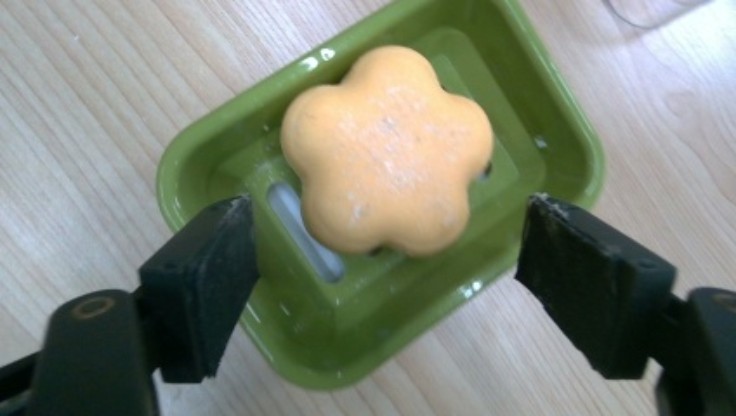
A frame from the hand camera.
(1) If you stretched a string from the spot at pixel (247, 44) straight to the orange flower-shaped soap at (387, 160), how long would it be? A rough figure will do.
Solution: 8 cm
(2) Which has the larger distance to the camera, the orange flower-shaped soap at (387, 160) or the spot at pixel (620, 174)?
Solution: the spot at pixel (620, 174)
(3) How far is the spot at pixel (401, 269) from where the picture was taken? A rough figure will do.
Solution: 13 cm
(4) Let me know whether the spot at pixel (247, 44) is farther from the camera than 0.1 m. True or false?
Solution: true
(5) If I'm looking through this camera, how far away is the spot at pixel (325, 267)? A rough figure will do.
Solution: 14 cm
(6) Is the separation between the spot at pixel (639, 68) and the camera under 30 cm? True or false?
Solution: true
